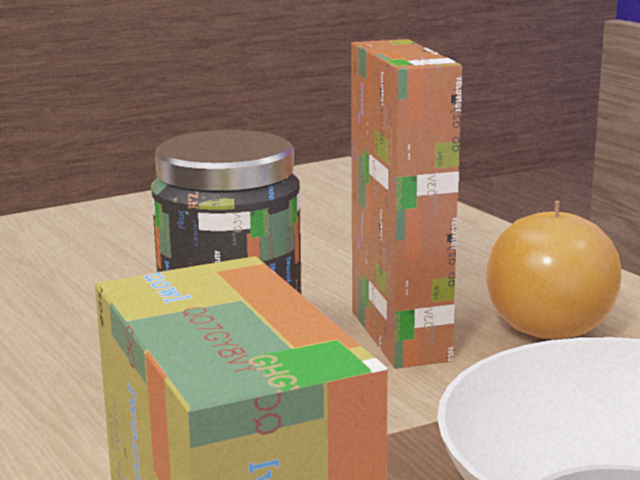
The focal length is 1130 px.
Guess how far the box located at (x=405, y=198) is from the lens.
roughly 63.6 cm
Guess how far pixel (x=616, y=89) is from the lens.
roughly 126.8 cm
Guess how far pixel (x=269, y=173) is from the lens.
roughly 55.6 cm
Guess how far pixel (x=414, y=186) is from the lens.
roughly 63.5 cm
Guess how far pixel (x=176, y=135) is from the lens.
roughly 352.3 cm
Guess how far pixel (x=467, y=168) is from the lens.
roughly 405.2 cm
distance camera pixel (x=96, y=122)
roughly 339.8 cm
